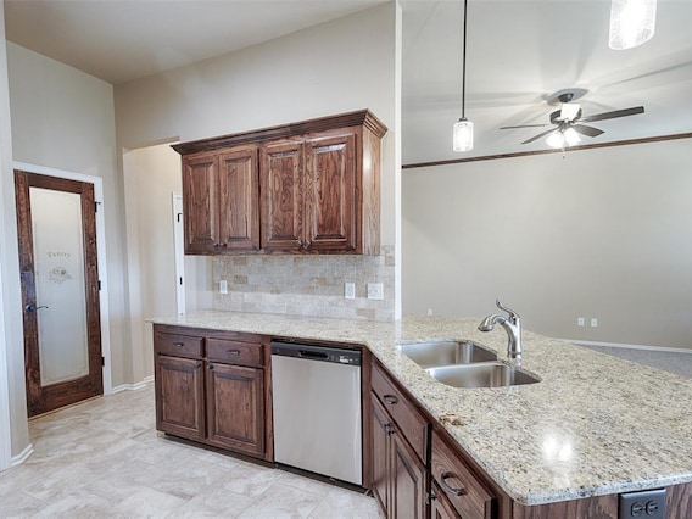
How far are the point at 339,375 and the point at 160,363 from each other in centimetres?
152

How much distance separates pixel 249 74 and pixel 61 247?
2.40 m

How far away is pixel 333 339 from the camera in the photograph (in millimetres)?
2033

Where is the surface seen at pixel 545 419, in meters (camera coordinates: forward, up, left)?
(0.99, -0.47, -0.59)

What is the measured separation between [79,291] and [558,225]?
6.30m

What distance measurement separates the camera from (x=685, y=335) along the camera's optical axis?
4732mm

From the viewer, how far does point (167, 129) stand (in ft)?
11.1

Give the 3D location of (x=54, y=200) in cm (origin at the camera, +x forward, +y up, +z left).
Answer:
(329, 55, 272)

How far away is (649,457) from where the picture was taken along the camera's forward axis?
78 centimetres

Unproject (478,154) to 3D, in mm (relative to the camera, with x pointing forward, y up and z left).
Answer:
(5543, 1740, -2195)

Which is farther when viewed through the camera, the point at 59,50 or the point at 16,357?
the point at 59,50

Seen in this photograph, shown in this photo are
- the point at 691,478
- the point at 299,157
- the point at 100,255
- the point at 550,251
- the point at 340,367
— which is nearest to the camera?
the point at 691,478

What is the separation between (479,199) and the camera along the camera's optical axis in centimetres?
568

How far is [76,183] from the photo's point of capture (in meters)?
3.44

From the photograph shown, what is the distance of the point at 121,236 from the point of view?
373 cm

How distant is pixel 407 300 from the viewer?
639 cm

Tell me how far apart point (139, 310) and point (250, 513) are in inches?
107

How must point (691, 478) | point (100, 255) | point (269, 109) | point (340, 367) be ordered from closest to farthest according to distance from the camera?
point (691, 478)
point (340, 367)
point (269, 109)
point (100, 255)

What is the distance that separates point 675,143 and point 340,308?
549 centimetres

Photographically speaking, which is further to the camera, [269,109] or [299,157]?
[269,109]

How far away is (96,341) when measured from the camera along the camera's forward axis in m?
3.58

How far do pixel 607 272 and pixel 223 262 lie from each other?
546 centimetres

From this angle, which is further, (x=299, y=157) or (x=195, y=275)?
(x=195, y=275)
